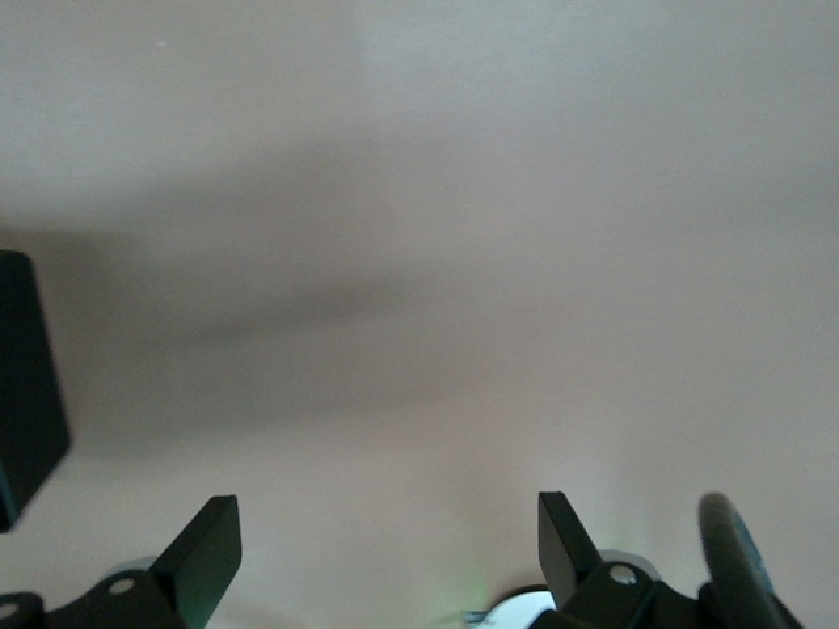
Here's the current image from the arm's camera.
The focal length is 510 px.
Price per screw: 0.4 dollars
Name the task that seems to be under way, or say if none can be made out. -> No clear task can be made out
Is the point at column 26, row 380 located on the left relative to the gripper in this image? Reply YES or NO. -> YES
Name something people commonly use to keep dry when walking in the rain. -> An umbrella
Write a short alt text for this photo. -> Black gripper parts against a plain, pale, shadowed surface
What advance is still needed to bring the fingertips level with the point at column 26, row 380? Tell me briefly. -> Close to 28.7 cm.
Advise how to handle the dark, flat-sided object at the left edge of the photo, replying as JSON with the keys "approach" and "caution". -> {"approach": "move in slowly and get a fuller view before touching it", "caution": "only part of it is in view, so its full shape is unknown"}
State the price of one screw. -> 0.4 dollars
